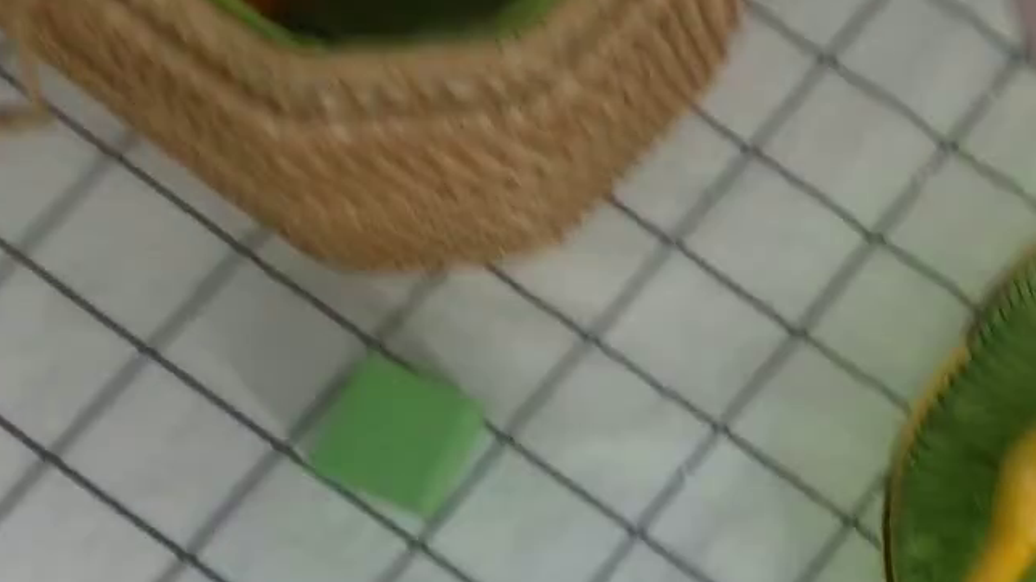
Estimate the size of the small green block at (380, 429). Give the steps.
Real size ~ 3.8 cm
Endpoints: (330, 409), (465, 463)
Size in pixels = sqrt((465 - 330)**2 + (463 - 409)**2) = 145 px
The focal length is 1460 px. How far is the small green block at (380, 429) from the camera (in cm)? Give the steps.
Depth = focal length * real size / size in pixels = 1460 * 3.8 / 145 = 38.3 cm
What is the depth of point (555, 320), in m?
0.431
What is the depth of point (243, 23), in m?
0.317
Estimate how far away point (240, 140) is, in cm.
33.4
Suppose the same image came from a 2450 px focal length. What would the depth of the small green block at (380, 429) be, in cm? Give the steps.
Depth = focal length * real size / size in pixels = 2450 * 3.8 / 145 = 64.2 cm
